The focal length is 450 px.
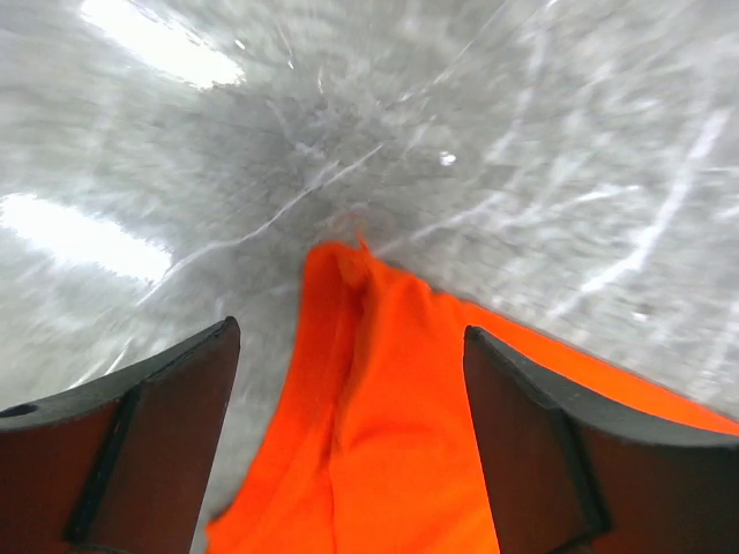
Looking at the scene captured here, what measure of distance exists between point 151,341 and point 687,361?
0.35 m

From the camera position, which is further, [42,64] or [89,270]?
[89,270]

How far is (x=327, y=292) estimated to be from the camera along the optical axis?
225 mm

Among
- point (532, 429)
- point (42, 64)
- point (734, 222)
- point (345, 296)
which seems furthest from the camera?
point (734, 222)

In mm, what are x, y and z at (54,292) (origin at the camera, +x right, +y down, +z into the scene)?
(-133, 5, 190)

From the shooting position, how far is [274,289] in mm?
217

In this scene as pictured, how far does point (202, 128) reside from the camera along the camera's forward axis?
0.18 meters

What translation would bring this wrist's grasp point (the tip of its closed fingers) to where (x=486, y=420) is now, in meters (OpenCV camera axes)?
(0.038, 0.021, -0.027)

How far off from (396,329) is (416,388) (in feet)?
0.13

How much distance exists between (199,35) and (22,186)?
91 mm

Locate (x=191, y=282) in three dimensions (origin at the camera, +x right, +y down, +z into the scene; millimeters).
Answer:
(-80, 1, 205)

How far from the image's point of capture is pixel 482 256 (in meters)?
0.24

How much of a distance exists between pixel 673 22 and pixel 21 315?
0.34 metres

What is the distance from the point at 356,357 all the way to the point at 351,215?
2.94 inches

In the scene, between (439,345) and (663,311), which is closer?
(439,345)

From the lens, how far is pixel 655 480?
50 millimetres

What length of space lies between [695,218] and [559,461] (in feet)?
0.90

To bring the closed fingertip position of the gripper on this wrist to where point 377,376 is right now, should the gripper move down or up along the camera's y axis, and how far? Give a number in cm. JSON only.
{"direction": "down", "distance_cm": 3.4}

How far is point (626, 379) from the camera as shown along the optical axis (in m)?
0.31

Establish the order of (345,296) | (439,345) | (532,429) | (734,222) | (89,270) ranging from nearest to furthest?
(532,429) → (89,270) → (345,296) → (439,345) → (734,222)

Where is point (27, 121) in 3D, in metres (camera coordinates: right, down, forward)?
(-0.128, -0.060, 0.168)

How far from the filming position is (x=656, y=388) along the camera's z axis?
32.0cm

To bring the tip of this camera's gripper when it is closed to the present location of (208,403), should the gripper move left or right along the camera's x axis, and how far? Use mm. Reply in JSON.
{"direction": "left", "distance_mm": 38}

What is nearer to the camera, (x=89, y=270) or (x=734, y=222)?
(x=89, y=270)

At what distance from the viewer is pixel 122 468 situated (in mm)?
81

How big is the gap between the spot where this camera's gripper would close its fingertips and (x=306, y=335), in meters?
0.09

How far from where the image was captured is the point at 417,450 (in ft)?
0.88
